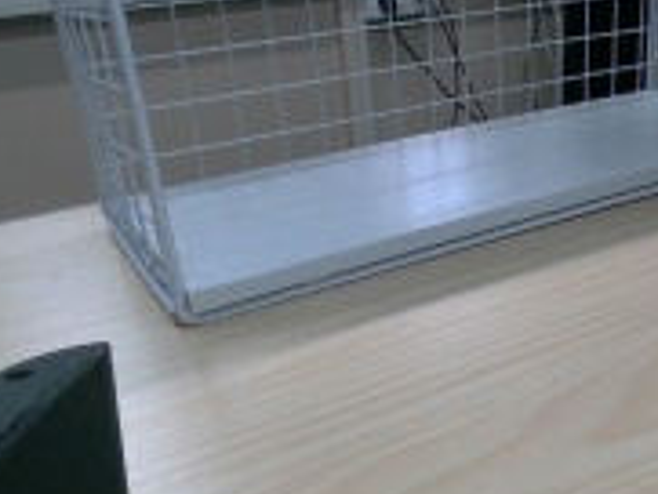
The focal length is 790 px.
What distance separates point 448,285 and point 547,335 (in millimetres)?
61

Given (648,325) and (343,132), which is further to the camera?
(343,132)

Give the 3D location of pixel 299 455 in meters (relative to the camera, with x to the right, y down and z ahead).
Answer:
(-0.008, 0.061, 0.227)

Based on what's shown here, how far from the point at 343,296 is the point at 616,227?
0.455 feet

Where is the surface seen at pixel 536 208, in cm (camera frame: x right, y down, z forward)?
(9.8, -1.8, 36.7)

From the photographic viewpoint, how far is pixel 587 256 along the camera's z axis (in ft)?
1.102

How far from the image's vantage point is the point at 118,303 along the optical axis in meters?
0.348

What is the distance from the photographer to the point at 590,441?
0.701 ft

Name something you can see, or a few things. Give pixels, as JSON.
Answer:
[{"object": "rack", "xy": [452, 96]}]

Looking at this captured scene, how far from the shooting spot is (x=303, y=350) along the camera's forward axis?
0.287 m

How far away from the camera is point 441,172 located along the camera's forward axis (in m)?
0.437

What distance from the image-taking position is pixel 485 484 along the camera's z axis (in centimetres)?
20.2

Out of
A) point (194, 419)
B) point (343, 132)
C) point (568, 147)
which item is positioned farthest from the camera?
point (343, 132)

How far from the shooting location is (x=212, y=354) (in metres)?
0.294

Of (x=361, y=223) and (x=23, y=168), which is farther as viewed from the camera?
(x=23, y=168)

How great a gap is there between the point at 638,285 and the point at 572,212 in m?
0.081

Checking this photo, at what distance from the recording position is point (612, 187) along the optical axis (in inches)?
15.00

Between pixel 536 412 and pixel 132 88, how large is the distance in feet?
0.575
